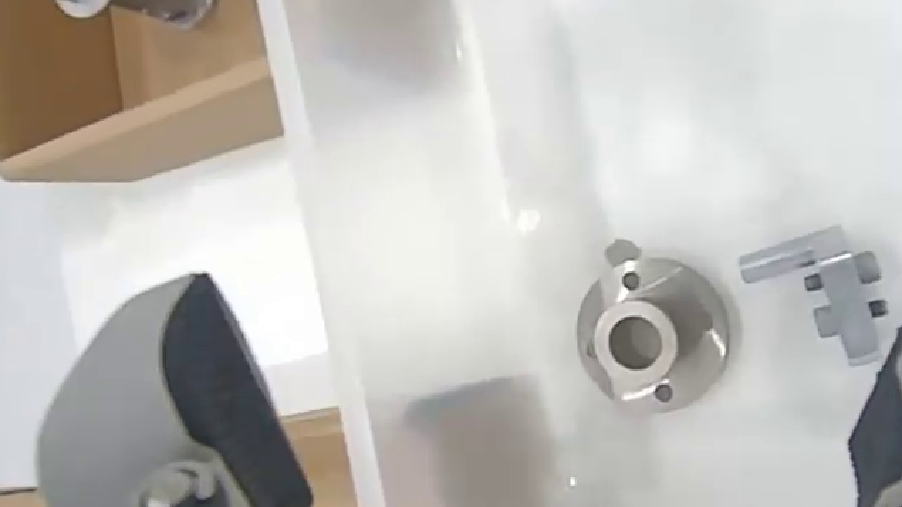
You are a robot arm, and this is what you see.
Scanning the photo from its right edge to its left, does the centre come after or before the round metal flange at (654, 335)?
after
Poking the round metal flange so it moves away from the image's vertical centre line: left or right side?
left
